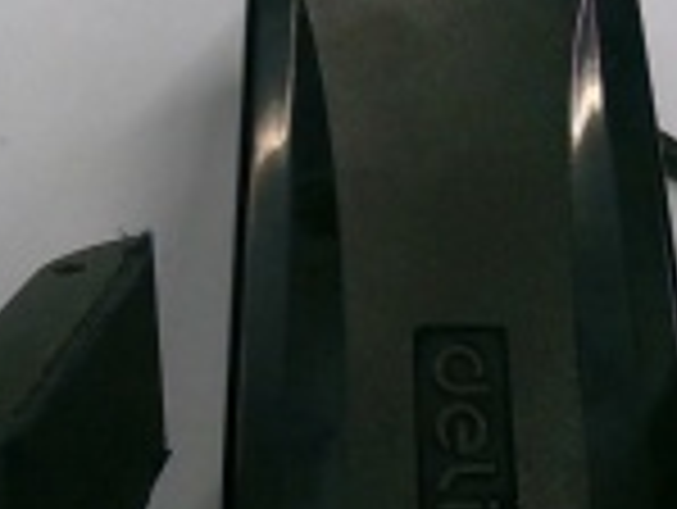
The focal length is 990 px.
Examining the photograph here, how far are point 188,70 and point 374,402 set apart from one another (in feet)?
0.265

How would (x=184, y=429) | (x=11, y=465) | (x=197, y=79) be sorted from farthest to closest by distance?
1. (x=197, y=79)
2. (x=184, y=429)
3. (x=11, y=465)

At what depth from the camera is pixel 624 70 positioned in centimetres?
10.4

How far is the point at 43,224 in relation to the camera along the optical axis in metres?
0.144

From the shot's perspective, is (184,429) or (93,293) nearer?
(93,293)

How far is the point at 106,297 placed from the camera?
0.084 meters

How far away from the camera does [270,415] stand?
91 mm

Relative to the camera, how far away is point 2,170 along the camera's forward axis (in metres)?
0.147

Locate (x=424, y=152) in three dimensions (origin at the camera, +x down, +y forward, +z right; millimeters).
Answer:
(-10, 100, 9)

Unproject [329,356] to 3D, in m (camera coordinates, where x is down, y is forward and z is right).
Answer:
(0.010, 0.093, -0.001)

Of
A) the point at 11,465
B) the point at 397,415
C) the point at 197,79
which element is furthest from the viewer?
the point at 197,79

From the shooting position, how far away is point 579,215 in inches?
3.83

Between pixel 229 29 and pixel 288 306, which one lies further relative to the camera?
pixel 229 29

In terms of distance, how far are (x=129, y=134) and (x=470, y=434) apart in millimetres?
82

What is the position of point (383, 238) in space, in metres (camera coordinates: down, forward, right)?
(-0.002, 0.097, 0.005)

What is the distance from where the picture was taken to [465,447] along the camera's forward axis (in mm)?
89

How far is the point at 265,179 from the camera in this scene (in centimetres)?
10.0

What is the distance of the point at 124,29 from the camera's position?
0.157m

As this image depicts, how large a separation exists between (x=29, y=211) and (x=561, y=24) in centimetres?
8.1

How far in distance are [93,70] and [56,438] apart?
0.094 metres

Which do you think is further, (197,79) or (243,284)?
(197,79)
